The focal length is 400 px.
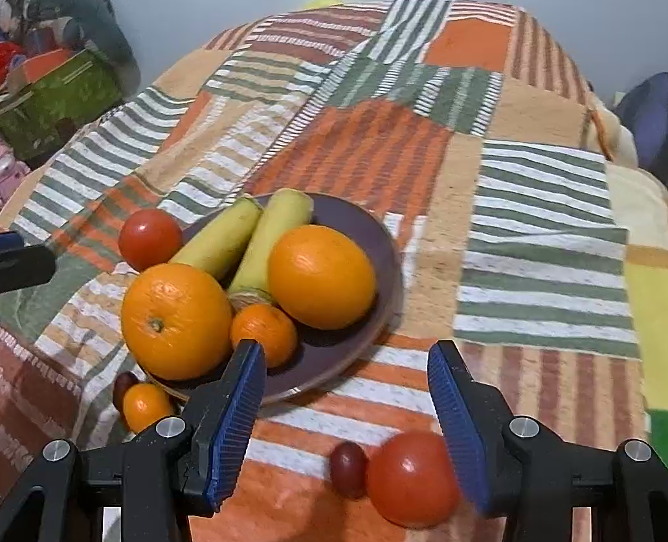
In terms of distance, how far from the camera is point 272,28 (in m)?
0.56

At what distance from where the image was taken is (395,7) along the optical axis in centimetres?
58.3

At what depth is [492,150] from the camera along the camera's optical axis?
0.34 metres

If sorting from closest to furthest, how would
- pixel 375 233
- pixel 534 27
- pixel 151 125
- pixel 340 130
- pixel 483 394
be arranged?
pixel 483 394 → pixel 375 233 → pixel 340 130 → pixel 151 125 → pixel 534 27

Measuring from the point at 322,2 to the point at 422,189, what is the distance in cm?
119.9

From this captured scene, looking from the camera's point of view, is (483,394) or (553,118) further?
(553,118)

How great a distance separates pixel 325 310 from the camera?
0.689 ft

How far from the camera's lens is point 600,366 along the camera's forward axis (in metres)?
0.20

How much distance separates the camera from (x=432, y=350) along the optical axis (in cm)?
11.2

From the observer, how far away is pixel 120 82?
1453 mm

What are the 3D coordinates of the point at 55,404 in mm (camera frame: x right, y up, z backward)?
(-198, -97, -223)

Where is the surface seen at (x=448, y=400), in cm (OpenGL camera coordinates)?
(2.9, -3.3, -9.5)

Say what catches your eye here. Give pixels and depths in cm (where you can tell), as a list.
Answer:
- small tangerine (265, 334)
- red tomato (150, 240): 26.1 cm
- dark red grape (349, 469): 17.1 cm
- round dark purple plate (382, 240): 27.1 cm
- large orange (176, 321): 19.4 cm

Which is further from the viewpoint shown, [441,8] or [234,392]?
[441,8]

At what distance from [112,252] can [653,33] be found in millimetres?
1680

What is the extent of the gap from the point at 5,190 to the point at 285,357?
1.03 m

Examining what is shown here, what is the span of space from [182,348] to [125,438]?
7.7 centimetres

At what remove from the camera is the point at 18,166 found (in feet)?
2.59
